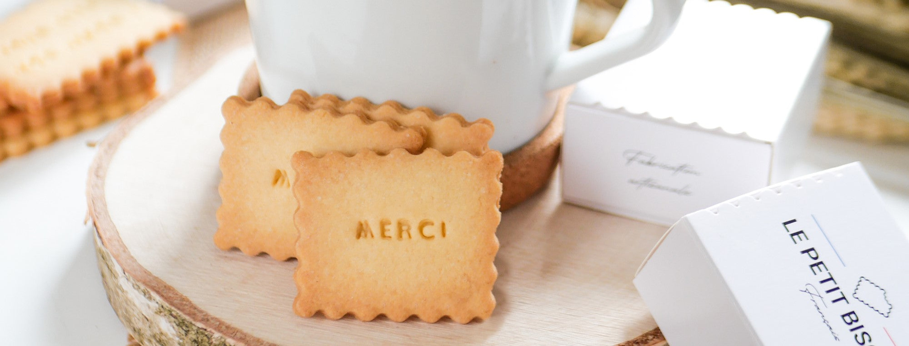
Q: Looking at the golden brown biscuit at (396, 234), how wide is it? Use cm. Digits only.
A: 5.8
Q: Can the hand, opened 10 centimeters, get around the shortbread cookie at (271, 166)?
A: Yes
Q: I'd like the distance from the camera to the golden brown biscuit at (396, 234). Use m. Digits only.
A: 0.330
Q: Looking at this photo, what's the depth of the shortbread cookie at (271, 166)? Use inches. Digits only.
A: 13.5
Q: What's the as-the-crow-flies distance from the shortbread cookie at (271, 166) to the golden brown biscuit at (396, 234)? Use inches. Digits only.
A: 1.8
